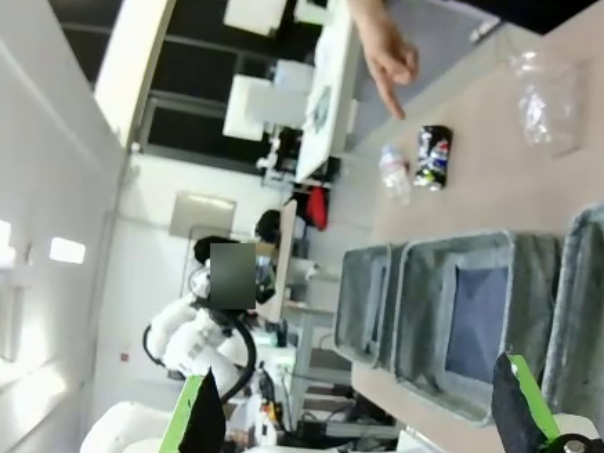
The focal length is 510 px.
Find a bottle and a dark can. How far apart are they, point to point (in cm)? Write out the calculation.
Bottle: at (393, 169), depth ≈ 103.6 cm
Dark can: at (436, 138), depth ≈ 87.4 cm
Gap across the image ≈ 6.8 cm
Depth gap = 103.6 - 87.4 = 16.2 cm
Total distance = √(gap across the image² + depth gap²) = √(6.8² + 16.2²) = 17.6 cm
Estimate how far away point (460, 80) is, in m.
2.93
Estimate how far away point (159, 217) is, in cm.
529.3
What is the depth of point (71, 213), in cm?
402.9
